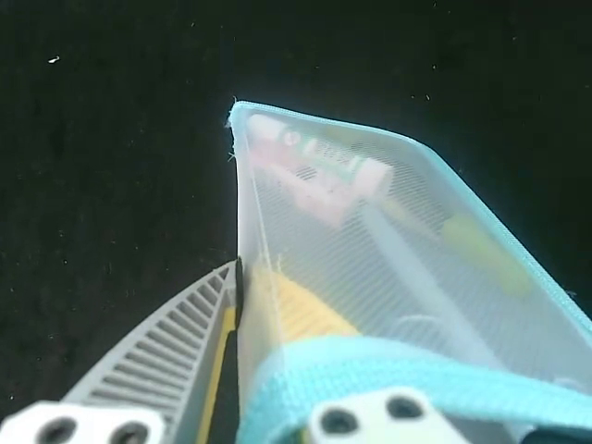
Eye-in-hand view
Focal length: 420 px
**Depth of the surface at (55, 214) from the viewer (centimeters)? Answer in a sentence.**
The camera sees the surface at (55, 214) at a depth of 25.8 centimetres.

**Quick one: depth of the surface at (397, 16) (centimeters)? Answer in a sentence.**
The range from the camera to the surface at (397, 16) is 27.0 centimetres.

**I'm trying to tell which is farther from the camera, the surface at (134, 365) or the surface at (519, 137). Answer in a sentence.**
As for the surface at (134, 365) and the surface at (519, 137), the farther away is the surface at (519, 137).

